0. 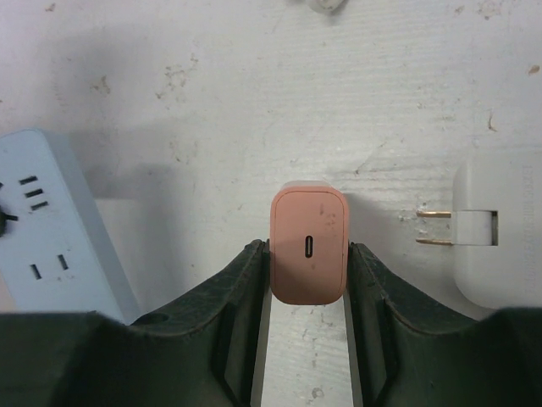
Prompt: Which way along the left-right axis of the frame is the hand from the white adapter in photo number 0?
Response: Right.

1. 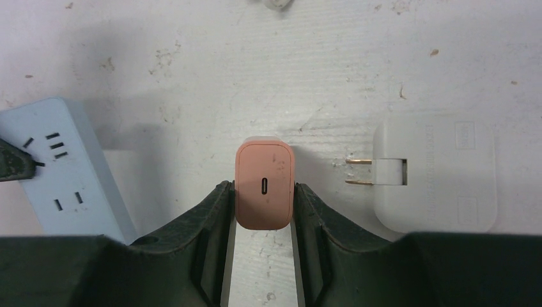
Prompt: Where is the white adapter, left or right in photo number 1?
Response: Left.

